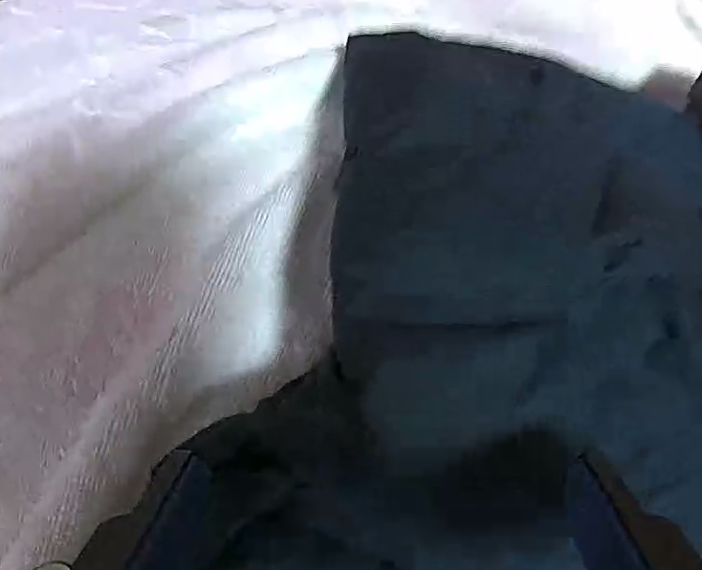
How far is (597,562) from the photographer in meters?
0.090

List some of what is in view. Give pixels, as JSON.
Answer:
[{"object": "jacket", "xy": [576, 262]}]

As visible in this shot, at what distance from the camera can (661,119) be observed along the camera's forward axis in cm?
25.0

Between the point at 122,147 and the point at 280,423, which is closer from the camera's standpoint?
the point at 280,423

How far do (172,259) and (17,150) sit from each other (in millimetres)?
87

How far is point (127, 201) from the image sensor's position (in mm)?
194

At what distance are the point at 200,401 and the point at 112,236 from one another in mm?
66

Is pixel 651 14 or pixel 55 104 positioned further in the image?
pixel 651 14

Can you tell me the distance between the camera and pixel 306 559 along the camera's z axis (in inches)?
5.43

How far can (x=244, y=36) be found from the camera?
0.852 feet

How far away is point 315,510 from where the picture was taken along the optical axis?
14.3cm

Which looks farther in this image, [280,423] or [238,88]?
[238,88]

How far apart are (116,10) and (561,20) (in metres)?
0.258

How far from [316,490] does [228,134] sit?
138 mm

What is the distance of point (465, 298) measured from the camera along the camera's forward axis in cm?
16.6

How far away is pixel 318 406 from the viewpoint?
0.155 metres

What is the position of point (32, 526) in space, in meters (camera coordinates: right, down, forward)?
(-0.089, 0.065, 0.135)

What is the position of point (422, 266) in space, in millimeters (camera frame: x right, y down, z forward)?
(21, -5, 170)
